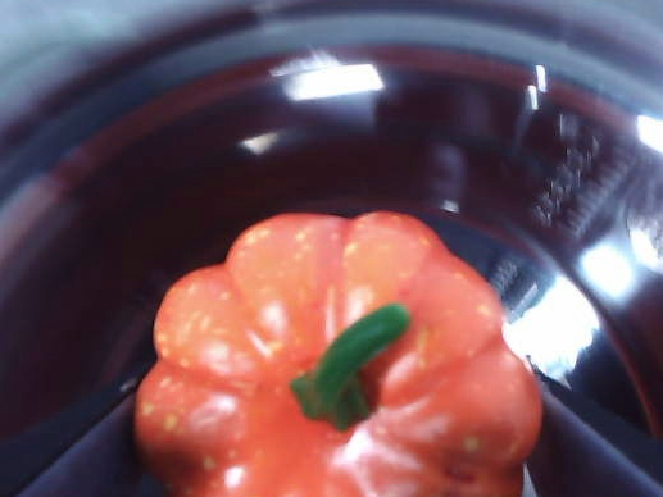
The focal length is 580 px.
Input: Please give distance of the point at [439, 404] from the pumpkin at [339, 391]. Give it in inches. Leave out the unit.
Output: 0.7
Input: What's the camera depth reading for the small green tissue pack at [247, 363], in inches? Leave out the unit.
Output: Not in frame.
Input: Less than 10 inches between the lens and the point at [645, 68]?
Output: Yes.
